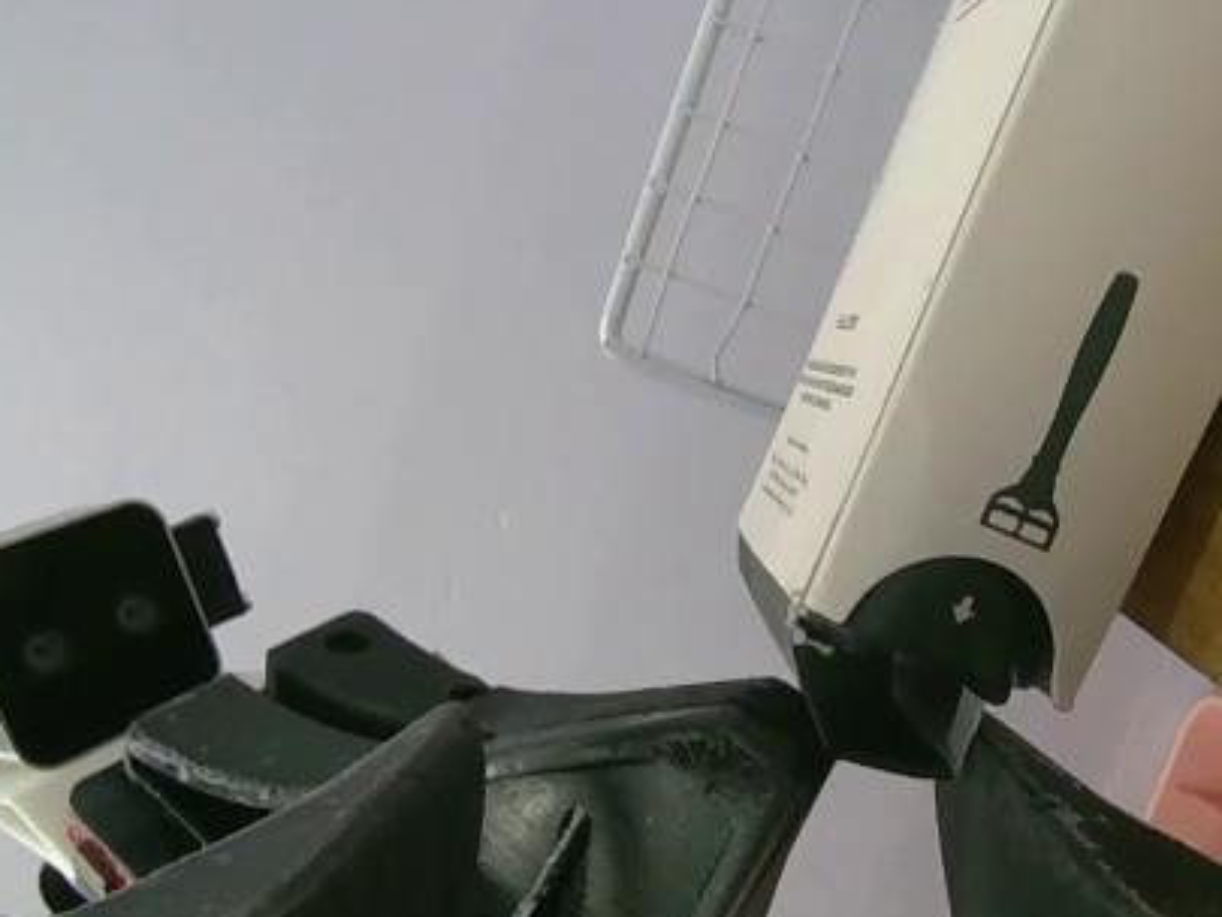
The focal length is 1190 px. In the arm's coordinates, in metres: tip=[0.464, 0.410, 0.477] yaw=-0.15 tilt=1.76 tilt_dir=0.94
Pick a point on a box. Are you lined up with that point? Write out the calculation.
Box: at (1178, 1)
Spot straight below the gripper: (709, 722)
Offset right in the image ≈ 0.094 m
Offset up in the image ≈ -0.008 m (measured in the arm's xy plane; from this camera angle, the point appears above the landing spot)
Image right, in the arm's axes = (cos(yaw), sin(yaw)) = (cos(-0.15), sin(-0.15)) = (0.989, -0.149)
Image up, in the arm's axes = (-sin(yaw), cos(yaw)) = (0.149, 0.989)
Move = offset right × image right + offset up × image up = 0.094 × (0.989, -0.149) + (-0.008) × (0.149, 0.989) = (0.092, -0.022) m
Target = tip + move = (0.464, 0.410) + (0.092, -0.022) = (0.556, 0.388) m
Length of the move = √(0.092² + (-0.022)²) = 0.095 m
Lined up (within 0.02 m)? 0.095 ≥ 0.02, so no
